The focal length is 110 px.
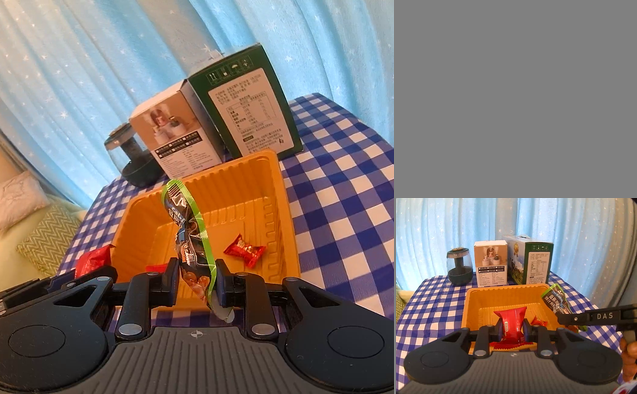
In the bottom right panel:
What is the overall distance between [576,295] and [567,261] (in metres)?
0.40

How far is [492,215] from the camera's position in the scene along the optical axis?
60.8 cm

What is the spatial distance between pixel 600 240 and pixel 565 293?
657 millimetres

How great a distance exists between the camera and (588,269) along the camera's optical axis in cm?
75.0

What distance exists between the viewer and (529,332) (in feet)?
0.33

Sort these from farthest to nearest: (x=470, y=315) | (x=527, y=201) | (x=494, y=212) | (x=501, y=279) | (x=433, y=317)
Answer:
1. (x=494, y=212)
2. (x=527, y=201)
3. (x=501, y=279)
4. (x=433, y=317)
5. (x=470, y=315)

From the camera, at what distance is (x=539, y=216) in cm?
54.6

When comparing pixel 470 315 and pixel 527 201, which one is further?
pixel 527 201

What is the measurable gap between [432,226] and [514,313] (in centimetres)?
85.8

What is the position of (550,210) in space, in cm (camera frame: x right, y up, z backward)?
(22.3, 49.6, -51.4)

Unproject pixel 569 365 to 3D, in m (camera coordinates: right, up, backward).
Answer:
(0.030, -0.038, -0.045)

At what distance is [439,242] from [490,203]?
44.7cm

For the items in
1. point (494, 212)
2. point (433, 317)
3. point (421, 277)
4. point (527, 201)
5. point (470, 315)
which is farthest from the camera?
point (421, 277)

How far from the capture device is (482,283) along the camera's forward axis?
1.572 feet

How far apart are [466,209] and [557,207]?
0.56 m

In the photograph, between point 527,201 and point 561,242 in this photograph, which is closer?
point 527,201

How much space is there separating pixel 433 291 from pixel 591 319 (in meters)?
0.57

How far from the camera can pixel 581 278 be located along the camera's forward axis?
31.53 inches

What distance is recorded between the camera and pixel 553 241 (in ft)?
2.11

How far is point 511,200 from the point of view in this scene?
0.45 m

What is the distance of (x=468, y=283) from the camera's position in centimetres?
50.1

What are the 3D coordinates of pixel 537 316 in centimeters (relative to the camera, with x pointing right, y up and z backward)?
(7.6, -7.3, -34.9)

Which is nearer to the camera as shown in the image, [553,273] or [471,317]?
[471,317]
